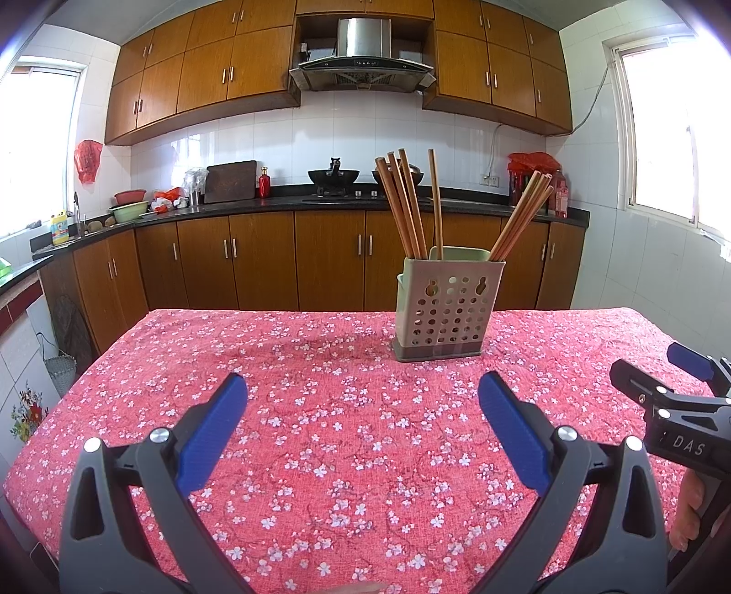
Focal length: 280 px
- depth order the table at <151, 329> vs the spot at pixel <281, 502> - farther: The table at <151, 329>
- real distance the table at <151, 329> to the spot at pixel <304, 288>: 119 centimeters
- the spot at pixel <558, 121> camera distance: 138 centimeters
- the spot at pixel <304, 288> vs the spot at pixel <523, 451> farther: The spot at pixel <304, 288>
